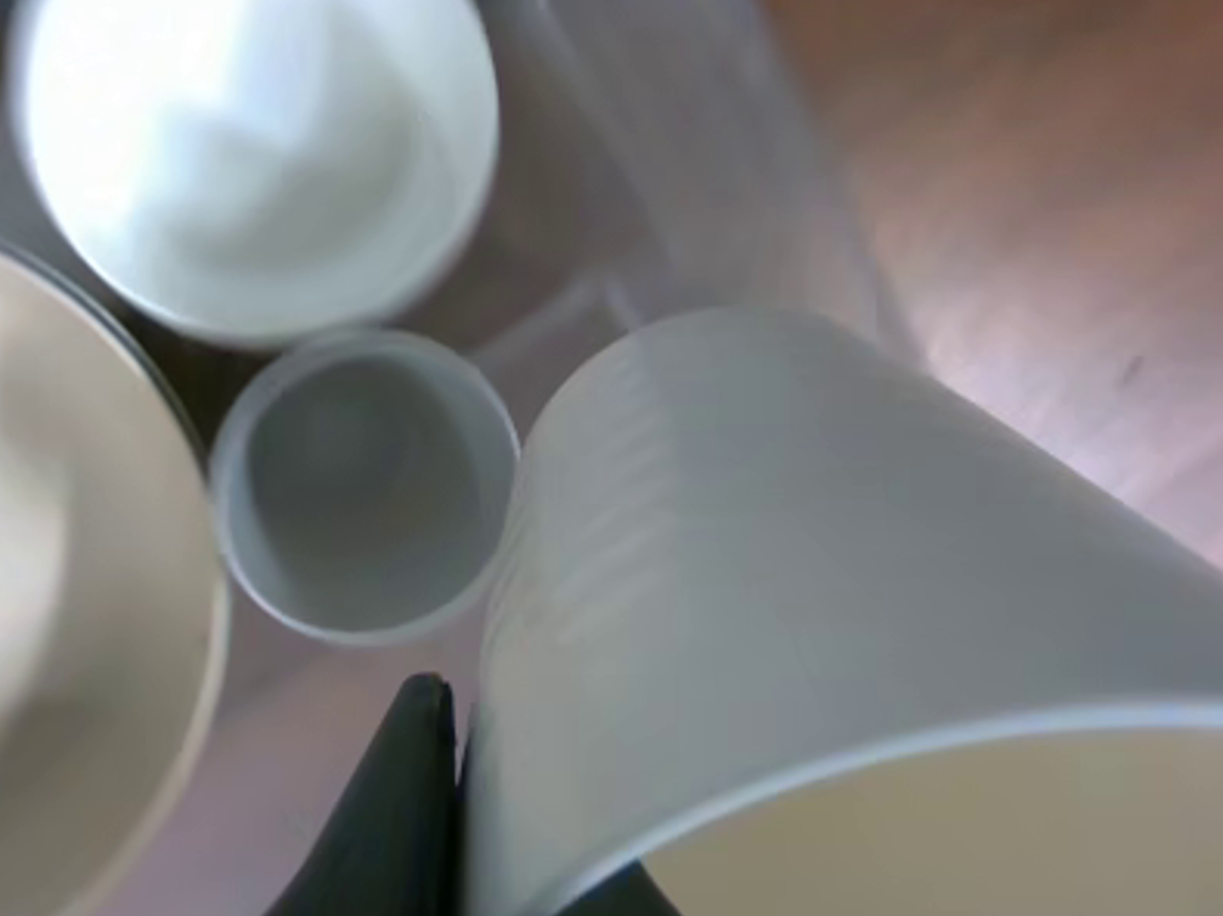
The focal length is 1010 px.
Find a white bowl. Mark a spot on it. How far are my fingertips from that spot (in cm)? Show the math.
Where the fingertips would meet: pixel (475, 726), depth ≈ 9.5 cm
White bowl: pixel (255, 103), depth ≈ 30.1 cm
Ahead = object depth - fingertip depth = 30.1 - 9.5 = 20.6 cm
Right of the fingertips ≈ -6.8 cm
Down from the fingertips ≈ -11.4 cm
Distance = sqrt(ahead^2 + right^2 + down^2) = sqrt(20.6^2 + (-6.8)^2 + (-11.4)^2) = 24.5 cm
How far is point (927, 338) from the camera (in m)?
0.39
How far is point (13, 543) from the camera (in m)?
0.29
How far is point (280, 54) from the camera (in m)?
0.30
